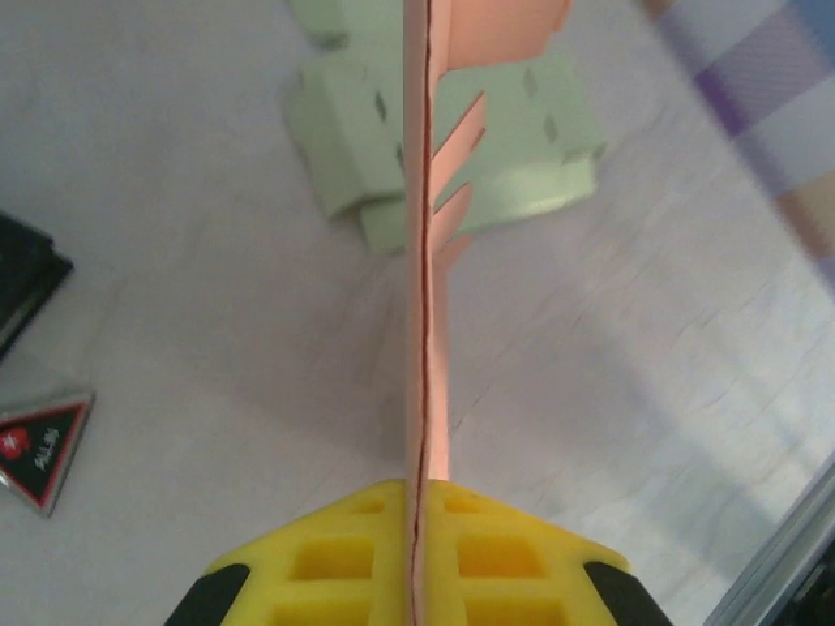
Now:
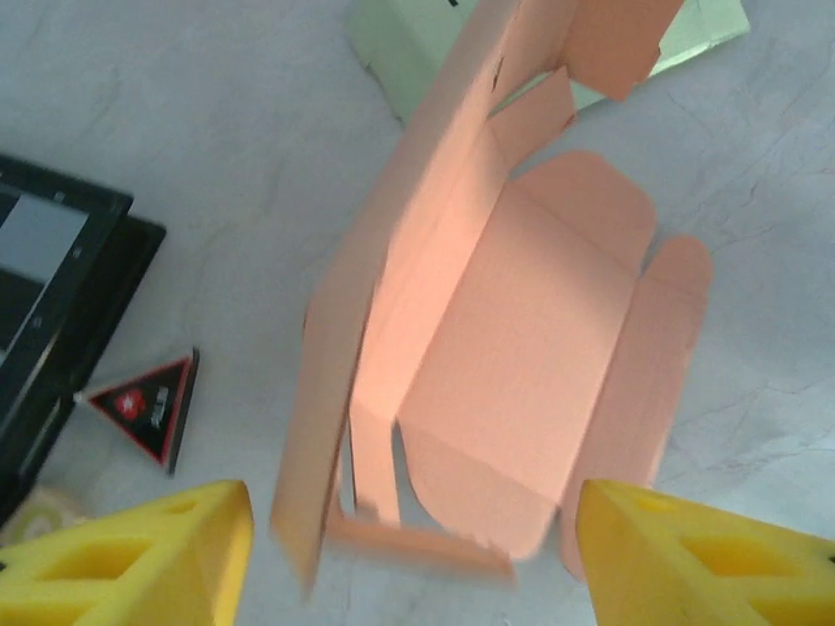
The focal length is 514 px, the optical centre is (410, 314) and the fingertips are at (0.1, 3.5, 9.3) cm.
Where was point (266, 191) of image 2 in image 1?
[184, 245]
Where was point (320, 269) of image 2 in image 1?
[226, 332]
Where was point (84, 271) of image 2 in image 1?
out of view
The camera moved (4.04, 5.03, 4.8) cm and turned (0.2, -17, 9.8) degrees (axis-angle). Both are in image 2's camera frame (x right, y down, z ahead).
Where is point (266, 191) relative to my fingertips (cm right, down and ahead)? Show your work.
Match in image 1: (184, 245)
Lens distortion: small
With the camera's turn undone = (184, 245) rotated by (-0.2, 17, -9.8) degrees = (341, 276)
Shift in y = 276 − 191 = 85 px
Pixels from centre = 276 − 314 = -38 px
Depth = (focal length × move down − pixels from centre × move ahead) ÷ shift = (514 × 5.03 − (-38) × 4.8) ÷ 85 = (2585.42 − (-182.4)) ÷ 85 = 2767.82 ÷ 85 = 32.6 cm
Right of the camera = (x − centre x) × depth ÷ focal length = (266 − 410) × 32.6 ÷ 514 = -9.1 cm
Down from the camera = (y − centre y) × depth ÷ focal length = (191 − 314) × 32.6 ÷ 514 = -7.8 cm
From the fingertips = (right, down, depth) − fingertips = (-9.1, -7.8, 32.6) − (0.1, 3.5, 9.3) = (-9.2, -11.3, 23.3) cm
Between the fingers? no
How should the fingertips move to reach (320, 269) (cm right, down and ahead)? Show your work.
Match in image 1: (226, 332)
Lens distortion: small
With the camera's turn undone = (226, 332) rotated by (-0.2, 17, -9.8) degrees = (391, 349)
Shift in y = 349 − 269 = 80 px
Pixels from centre = 349 − 314 = 35 px
Depth = (focal length × move down − pixels from centre × move ahead) ÷ shift = (514 × 5.03 − 35 × 4.8) ÷ 80 = (2585.42 − 168) ÷ 80 = 2417.42 ÷ 80 = 30.2 cm
Right of the camera = (x − centre x) × depth ÷ focal length = (320 − 410) × 30.2 ÷ 514 = -5.3 cm
Down from the camera = (y − centre y) × depth ÷ focal length = (269 − 314) × 30.2 ÷ 514 = -2.6 cm
From the fingertips = (right, down, depth) − fingertips = (-5.3, -2.6, 30.2) − (0.1, 3.5, 9.3) = (-5.4, -6.1, 20.9) cm
Between the fingers? no
